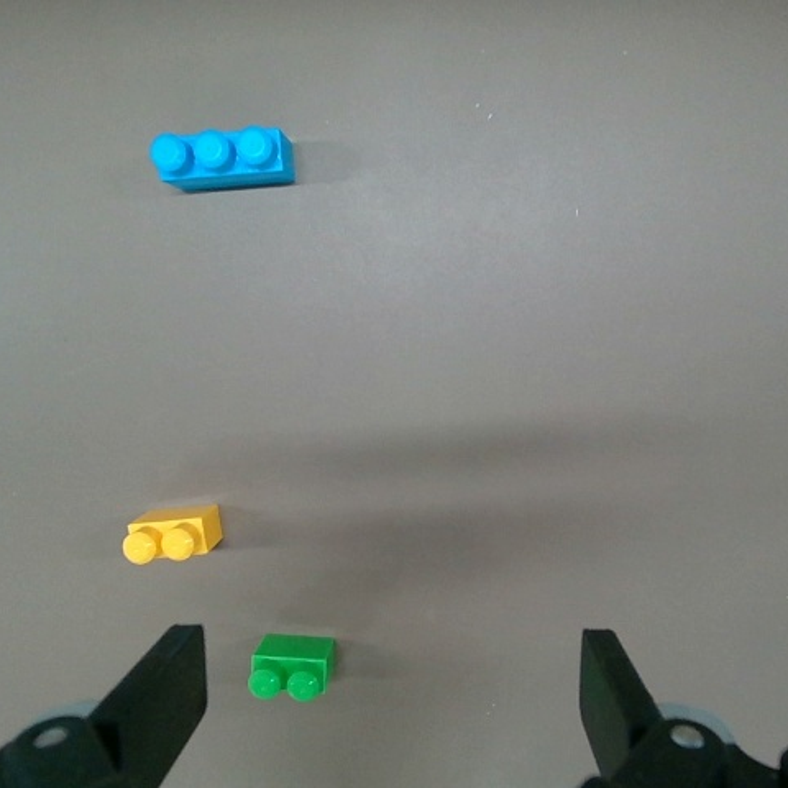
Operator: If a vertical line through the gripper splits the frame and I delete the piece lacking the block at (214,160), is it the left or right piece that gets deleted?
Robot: Right
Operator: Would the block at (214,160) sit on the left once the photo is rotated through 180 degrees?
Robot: No
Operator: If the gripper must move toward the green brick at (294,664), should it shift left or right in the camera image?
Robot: Left
